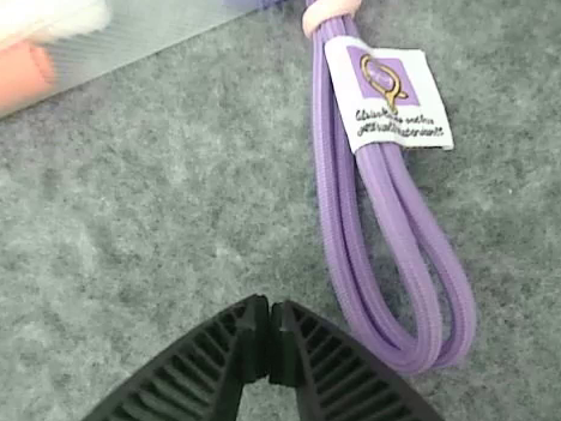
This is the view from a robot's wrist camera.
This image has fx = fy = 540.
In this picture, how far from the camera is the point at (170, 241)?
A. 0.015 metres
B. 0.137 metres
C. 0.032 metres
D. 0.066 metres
B
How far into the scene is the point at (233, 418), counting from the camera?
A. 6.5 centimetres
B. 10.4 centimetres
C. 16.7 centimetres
B
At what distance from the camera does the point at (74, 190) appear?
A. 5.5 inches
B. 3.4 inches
A
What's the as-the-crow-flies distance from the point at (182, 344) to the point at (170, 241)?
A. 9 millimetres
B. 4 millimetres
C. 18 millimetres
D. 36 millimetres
D
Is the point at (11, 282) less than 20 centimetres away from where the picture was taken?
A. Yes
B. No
A
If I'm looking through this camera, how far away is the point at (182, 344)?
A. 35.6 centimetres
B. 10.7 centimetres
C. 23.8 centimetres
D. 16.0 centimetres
B
